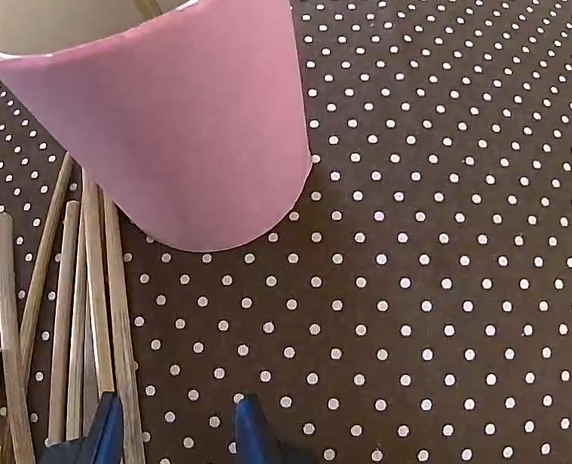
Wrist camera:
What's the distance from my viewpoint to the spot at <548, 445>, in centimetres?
13.1 cm.

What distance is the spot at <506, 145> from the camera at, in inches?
7.0 in.

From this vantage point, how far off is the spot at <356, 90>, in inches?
7.6 in.

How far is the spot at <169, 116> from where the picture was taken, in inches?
4.0 in.

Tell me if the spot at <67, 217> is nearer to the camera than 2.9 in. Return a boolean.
False

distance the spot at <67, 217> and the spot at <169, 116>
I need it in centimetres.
9.9 cm.

